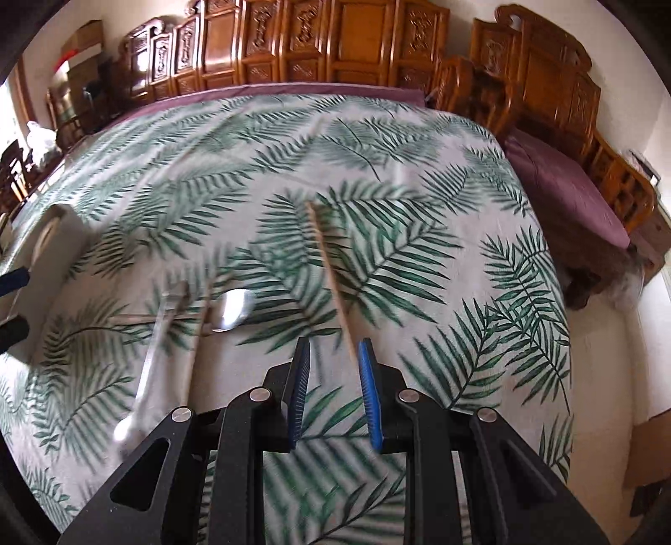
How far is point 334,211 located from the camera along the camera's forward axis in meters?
0.23

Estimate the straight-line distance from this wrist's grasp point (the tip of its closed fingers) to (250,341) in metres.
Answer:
0.07

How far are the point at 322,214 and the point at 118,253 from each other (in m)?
0.22

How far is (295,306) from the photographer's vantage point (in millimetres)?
178

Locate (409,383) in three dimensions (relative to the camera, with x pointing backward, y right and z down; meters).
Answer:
(-0.149, 0.048, 0.063)

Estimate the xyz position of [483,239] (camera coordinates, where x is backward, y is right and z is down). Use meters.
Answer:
(-0.219, 0.145, -0.042)

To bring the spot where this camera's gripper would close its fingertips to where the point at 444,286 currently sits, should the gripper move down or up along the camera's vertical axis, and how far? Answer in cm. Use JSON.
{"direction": "up", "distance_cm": 3.4}

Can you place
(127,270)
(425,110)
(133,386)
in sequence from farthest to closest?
(425,110)
(127,270)
(133,386)

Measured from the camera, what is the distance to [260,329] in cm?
16.7

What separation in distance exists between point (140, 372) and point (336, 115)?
437mm

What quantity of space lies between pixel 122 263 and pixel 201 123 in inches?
13.27

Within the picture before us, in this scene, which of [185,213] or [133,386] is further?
[185,213]

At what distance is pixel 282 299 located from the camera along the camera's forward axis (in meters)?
0.18

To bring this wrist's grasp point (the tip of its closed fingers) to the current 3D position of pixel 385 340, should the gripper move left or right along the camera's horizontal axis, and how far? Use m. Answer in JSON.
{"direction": "right", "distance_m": 0.033}

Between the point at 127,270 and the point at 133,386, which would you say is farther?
the point at 127,270

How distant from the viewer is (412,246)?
20.9 centimetres

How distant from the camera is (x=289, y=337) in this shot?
0.17 meters

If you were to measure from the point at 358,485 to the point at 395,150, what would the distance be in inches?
13.76

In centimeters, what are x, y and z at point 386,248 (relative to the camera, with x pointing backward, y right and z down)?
(-20.7, 4.3, -2.8)

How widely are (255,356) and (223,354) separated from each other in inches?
0.90

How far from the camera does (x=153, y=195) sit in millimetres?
254

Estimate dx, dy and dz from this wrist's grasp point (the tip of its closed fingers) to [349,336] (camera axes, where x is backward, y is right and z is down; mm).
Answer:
(-38, 9, -2)

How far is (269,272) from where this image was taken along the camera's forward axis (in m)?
0.19

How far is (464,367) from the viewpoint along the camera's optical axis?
0.15 meters

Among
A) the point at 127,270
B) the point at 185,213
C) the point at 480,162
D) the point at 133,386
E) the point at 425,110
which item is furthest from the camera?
the point at 425,110

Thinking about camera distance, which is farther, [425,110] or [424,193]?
[425,110]

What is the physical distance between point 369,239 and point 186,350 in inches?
6.57
